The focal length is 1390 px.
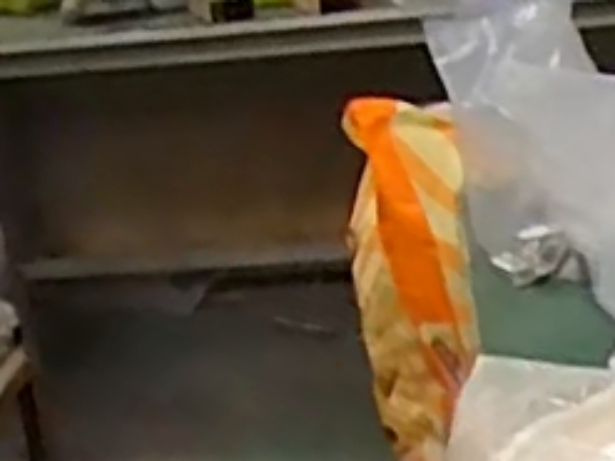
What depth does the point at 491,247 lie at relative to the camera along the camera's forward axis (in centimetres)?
132.3

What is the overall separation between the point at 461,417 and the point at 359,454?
1294 mm

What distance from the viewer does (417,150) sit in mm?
1619

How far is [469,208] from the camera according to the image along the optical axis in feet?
4.319

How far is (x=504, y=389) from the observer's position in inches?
41.44

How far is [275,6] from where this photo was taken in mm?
2350

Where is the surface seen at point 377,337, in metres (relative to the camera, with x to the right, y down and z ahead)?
(0.087, 0.134, 1.741)

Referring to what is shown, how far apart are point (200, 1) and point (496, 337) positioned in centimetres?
137.9

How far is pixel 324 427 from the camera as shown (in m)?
2.315

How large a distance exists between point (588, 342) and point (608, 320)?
0.098 ft

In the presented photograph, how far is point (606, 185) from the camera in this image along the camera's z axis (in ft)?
4.020

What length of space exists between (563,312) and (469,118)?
197mm

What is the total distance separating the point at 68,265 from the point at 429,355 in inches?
48.55

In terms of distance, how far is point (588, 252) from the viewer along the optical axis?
1.214 metres

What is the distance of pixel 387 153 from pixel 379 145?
0.040 feet

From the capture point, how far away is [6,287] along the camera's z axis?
1482mm

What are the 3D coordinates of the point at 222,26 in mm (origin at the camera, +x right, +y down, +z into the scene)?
(-151, -364, 2484)

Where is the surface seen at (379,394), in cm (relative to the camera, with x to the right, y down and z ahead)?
(9.1, 20.7, 175.7)
